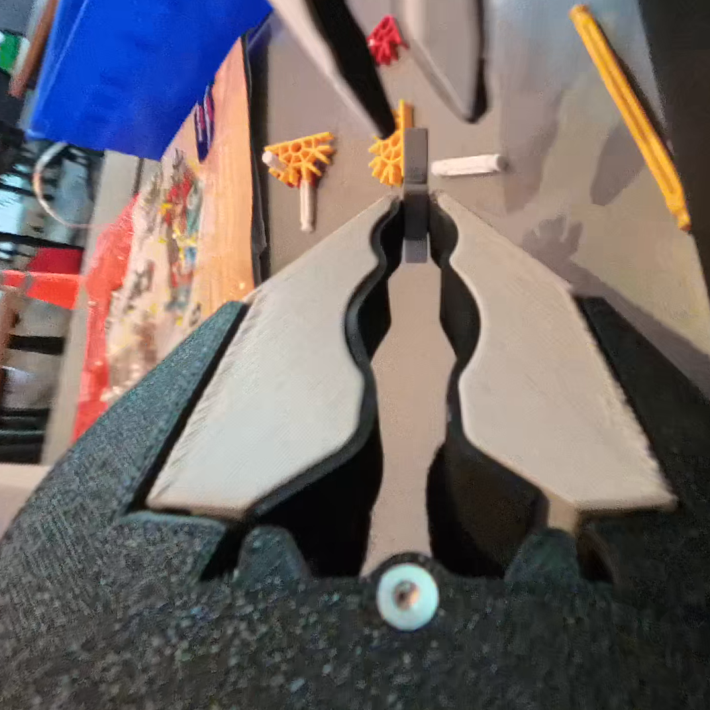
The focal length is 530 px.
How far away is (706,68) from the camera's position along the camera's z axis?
0.353ft

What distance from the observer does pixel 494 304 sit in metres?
0.092

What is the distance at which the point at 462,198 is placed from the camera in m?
0.191

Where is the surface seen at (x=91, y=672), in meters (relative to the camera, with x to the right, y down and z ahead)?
(-0.022, 0.026, 0.056)

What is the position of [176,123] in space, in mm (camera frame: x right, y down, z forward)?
(-151, -205, 452)

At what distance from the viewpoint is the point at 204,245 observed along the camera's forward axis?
0.342 meters

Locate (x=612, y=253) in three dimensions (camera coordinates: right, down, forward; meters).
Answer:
(0.074, -0.030, 0.142)

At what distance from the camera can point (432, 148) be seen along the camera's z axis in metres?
0.207

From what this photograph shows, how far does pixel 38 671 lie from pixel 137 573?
1.0 cm

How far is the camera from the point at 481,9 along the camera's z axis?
0.104 m

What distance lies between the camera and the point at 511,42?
0.579 feet

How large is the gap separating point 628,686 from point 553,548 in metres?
0.014

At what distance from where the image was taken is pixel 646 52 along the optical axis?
5.32 inches

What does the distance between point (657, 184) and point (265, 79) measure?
0.294m

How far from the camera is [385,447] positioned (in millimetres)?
212
